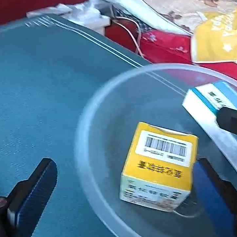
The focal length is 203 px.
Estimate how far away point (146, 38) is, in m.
1.339
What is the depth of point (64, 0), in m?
1.305
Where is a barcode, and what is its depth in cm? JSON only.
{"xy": [166, 145], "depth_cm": 13.0}
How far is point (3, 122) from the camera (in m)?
0.199
